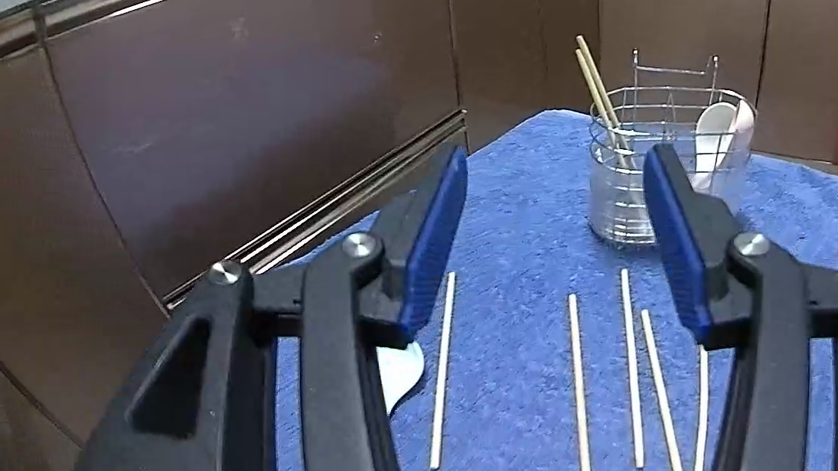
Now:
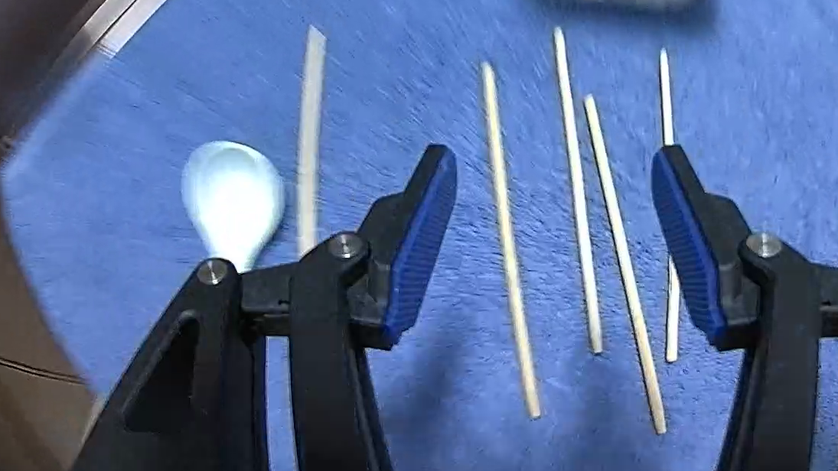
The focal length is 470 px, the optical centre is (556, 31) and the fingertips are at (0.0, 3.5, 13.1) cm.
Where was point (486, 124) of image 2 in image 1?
[570, 330]
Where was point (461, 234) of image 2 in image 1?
[549, 396]
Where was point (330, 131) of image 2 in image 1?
[460, 334]
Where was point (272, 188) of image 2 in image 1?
[418, 360]
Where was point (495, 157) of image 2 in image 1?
[575, 349]
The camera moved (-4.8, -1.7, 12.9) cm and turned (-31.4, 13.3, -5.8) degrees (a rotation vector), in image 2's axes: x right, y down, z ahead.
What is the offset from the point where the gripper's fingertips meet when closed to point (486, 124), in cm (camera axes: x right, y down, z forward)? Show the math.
Match in image 1: (570, 330)
Lens distortion: too large to triangulate
Depth ≈ 25.0 cm
Right of the camera = (x - centre x) · depth / focal length = (486 - 556) · 25.0 / 470 = -3.7 cm
Down from the camera = (y - centre y) · depth / focal length = (124 - 31) · 25.0 / 470 = 4.9 cm
Offset = (right, down, depth) - fingertips = (-3.7, 4.9, 25.0) - (0.0, 3.5, 13.1) = (-3.7, 1.4, 11.9) cm
Between the fingers? no
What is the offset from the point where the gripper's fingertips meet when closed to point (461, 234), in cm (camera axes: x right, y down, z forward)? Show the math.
Match in image 1: (549, 396)
Lens distortion: too large to triangulate
Depth ≈ 20.8 cm
Right of the camera ≈ -4.6 cm
Down from the camera ≈ 9.8 cm
Offset = (right, down, depth) - fingertips = (-4.6, 9.8, 20.8) - (0.0, 3.5, 13.1) = (-4.6, 6.3, 7.7) cm
Between the fingers? no
